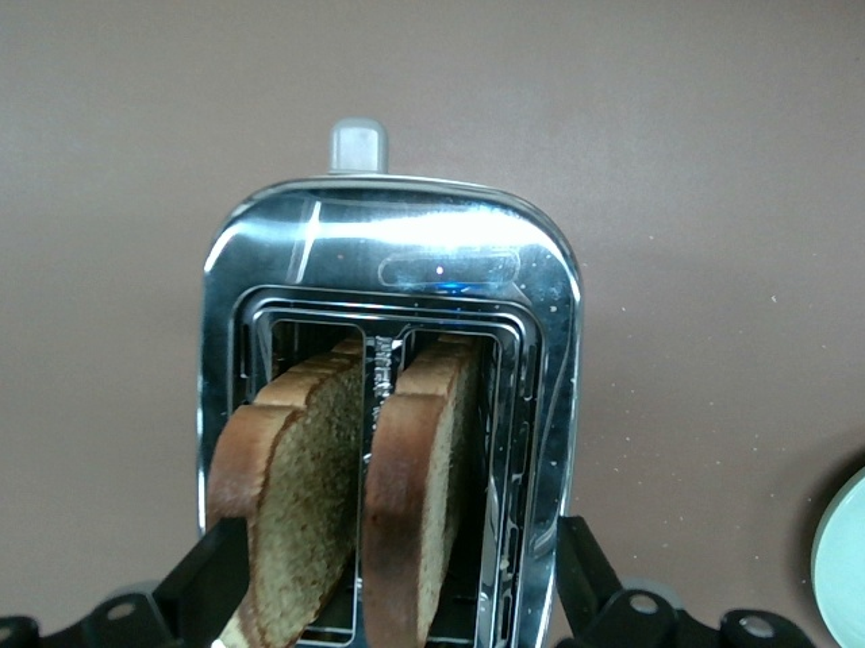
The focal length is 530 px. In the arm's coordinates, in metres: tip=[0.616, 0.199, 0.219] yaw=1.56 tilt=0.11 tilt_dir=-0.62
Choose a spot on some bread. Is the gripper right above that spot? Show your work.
Bread: at (412, 502)
Spot straight below the gripper: (404, 527)
Error right in the picture ≈ 0.003 m
Error up in the picture ≈ 0.009 m
Picture right, in the arm's axes = (cos(yaw), sin(yaw)) = (cos(1.56), sin(1.56)) = (0.011, 1.000)
Picture up, in the arm's axes = (-sin(yaw), cos(yaw)) = (-1.000, 0.011)
Move = error right · picture right + error up · picture up = 0.003 · (0.011, 1.000) + 0.009 · (-1.000, 0.011) = (-0.009, 0.003) m
Goal = tip + move = (0.616, 0.199) + (-0.009, 0.003) = (0.607, 0.202) m
Length of the move = √((-0.009)² + 0.003²) = 0.009 m
Lined up (within 0.02 m)? 0.009 < 0.02, so yes
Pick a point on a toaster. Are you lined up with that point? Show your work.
Toaster: at (395, 262)
Spot straight below the gripper: (404, 527)
Error right in the picture ≈ -0.007 m
Error up in the picture ≈ 0.081 m
Picture right, in the arm's axes = (cos(yaw), sin(yaw)) = (cos(1.56), sin(1.56)) = (0.011, 1.000)
Picture up, in the arm's axes = (-sin(yaw), cos(yaw)) = (-1.000, 0.011)
Move = error right · picture right + error up · picture up = -0.007 · (0.011, 1.000) + 0.081 · (-1.000, 0.011) = (-0.081, -0.006) m
Goal = tip + move = (0.616, 0.199) + (-0.081, -0.006) = (0.535, 0.193) m
Length of the move = √((-0.081)² + (-0.006)²) = 0.081 m
Lined up (within 0.02 m)? 0.081 ≥ 0.02, so no
